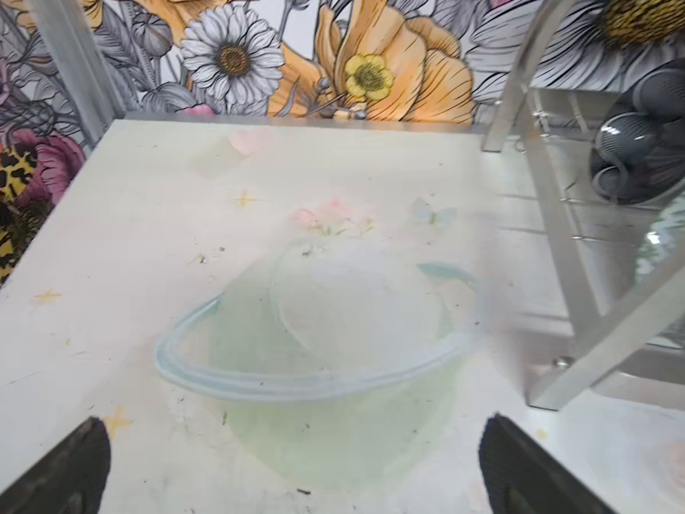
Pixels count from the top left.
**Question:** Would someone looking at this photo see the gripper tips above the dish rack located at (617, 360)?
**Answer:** No

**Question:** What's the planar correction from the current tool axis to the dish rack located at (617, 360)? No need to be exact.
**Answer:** Right by 18 centimetres, then down by 7 centimetres

